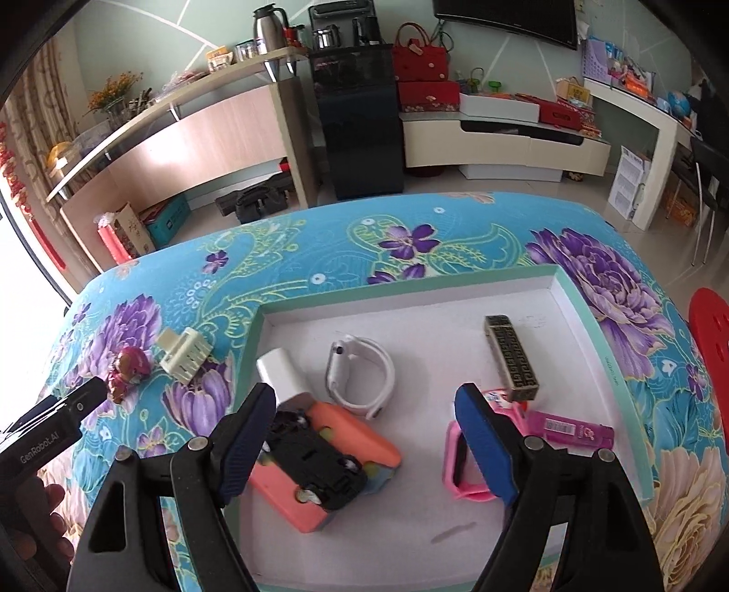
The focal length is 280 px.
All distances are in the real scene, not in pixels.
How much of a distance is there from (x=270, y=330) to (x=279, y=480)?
0.14 metres

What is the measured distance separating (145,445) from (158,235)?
150.5 centimetres

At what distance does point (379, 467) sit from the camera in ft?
0.49

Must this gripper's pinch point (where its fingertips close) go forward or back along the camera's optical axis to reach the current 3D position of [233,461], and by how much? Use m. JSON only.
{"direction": "back", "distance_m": 0.060}

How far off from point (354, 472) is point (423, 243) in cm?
24.1

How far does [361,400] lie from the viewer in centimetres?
20.1

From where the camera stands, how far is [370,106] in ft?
2.93

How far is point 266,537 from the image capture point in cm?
14.0

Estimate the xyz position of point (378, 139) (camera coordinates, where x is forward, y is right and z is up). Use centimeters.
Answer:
(101.3, 6.6, 73.4)

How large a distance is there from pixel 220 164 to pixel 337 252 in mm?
1311

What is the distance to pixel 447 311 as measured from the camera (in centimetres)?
24.0

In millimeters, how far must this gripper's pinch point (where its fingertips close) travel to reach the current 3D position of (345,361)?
66

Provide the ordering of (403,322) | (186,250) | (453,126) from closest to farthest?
(403,322), (186,250), (453,126)

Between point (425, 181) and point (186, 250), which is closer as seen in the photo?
point (186, 250)

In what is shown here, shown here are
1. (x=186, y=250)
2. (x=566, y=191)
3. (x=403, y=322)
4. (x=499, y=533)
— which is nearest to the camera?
(x=499, y=533)

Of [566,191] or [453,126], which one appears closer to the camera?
[453,126]

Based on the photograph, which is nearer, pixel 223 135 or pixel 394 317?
pixel 394 317

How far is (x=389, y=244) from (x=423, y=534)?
275mm

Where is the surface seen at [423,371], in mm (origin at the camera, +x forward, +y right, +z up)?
(208, 46, -45)

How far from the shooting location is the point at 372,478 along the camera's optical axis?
146mm

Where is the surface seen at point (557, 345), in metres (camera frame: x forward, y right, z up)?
(0.199, 0.169, -0.028)

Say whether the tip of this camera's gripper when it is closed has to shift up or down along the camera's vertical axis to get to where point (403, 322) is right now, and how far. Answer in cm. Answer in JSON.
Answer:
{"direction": "up", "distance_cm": 2.9}

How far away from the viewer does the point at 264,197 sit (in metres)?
1.11

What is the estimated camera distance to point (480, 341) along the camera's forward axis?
0.22m

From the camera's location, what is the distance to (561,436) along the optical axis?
14.3 centimetres

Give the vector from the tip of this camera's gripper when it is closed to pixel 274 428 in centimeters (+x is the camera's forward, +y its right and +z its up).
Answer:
(2.5, -5.5, -3.4)

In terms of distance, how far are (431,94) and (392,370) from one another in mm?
1380
